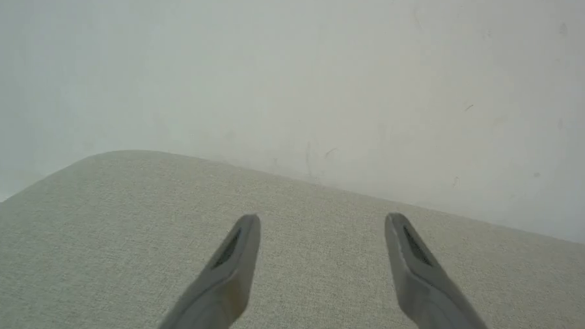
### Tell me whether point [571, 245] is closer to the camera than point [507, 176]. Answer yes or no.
Yes

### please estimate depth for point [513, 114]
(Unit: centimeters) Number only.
46.9

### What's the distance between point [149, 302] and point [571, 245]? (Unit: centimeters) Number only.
50.5

